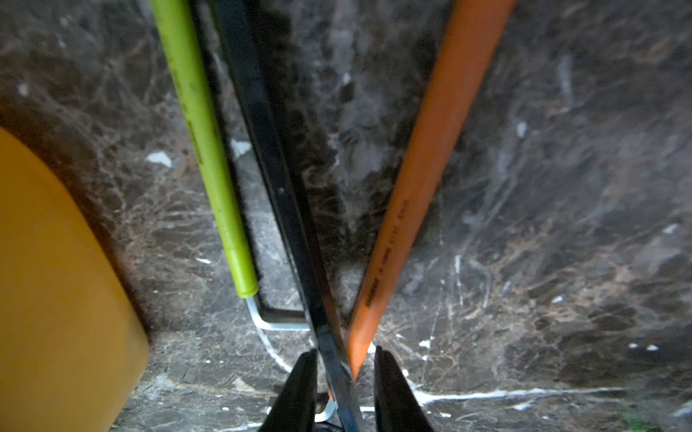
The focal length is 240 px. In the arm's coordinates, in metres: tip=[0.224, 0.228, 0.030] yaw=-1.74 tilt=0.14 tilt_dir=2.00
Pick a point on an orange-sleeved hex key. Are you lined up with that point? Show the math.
Orange-sleeved hex key: pixel (479, 17)
Going straight down, the gripper lands at: (344, 358)
Error right in the picture ≈ 0.027 m
Error up in the picture ≈ 0.100 m
Picture right, in the arm's axes = (cos(yaw), sin(yaw)) = (cos(-1.74), sin(-1.74)) = (-0.168, -0.986)
Picture up, in the arm's axes = (-sin(yaw), cos(yaw)) = (0.986, -0.168)
Move = error right * picture right + error up * picture up = 0.027 * (-0.168, -0.986) + 0.100 * (0.986, -0.168) = (0.094, -0.043) m
Goal = tip + move = (0.224, 0.228) + (0.094, -0.043) = (0.318, 0.185) m
Distance to move = sqrt(0.094^2 + (-0.043)^2) = 0.103 m
Lined up (within 0.02 m)? 0.103 >= 0.02, so no
